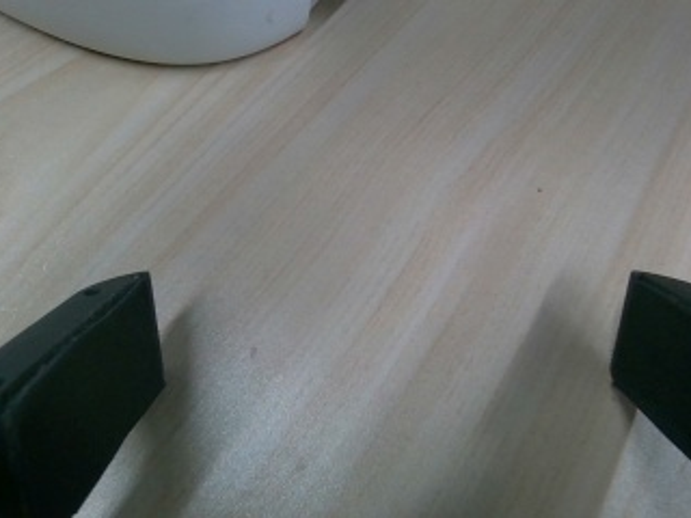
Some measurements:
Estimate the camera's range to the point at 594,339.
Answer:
10.6 cm
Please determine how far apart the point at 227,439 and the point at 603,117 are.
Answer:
13.2 cm
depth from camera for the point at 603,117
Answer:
13.6 cm
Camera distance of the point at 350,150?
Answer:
13.0 cm
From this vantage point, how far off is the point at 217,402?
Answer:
9.9 cm
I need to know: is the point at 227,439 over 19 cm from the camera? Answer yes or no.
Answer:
no
